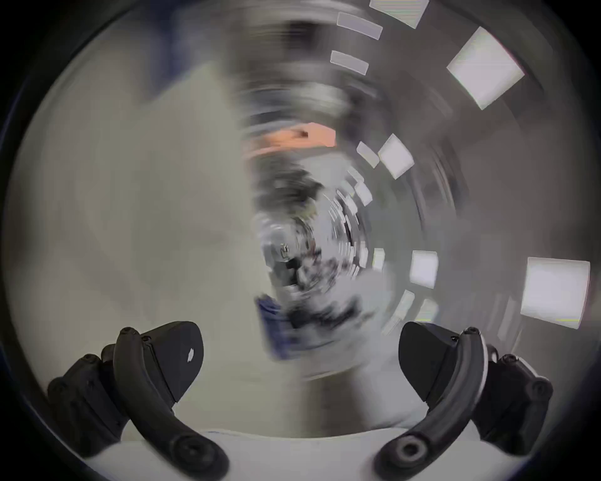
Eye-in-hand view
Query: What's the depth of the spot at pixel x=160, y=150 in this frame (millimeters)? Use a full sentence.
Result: The range from the camera to the spot at pixel x=160, y=150 is 290 mm.
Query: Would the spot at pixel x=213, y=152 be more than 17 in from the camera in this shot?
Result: Yes
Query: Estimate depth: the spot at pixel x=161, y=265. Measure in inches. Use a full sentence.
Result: The z-distance from the camera to the spot at pixel x=161, y=265 is 11.2 in.
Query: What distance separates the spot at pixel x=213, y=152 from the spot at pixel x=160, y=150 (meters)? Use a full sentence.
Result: The actual distance between the spot at pixel x=213, y=152 and the spot at pixel x=160, y=150 is close to 0.324 m.
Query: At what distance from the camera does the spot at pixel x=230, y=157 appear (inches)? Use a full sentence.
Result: The spot at pixel x=230, y=157 sits 30.8 in from the camera.
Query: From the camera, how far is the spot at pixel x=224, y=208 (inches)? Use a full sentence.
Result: Looking through the camera, the spot at pixel x=224, y=208 is about 25.6 in away.
